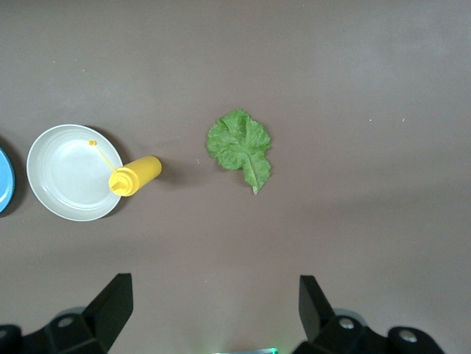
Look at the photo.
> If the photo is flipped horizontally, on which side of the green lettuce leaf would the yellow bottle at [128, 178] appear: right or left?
Right
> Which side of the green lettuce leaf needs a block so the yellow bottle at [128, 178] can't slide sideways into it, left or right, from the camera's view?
Left
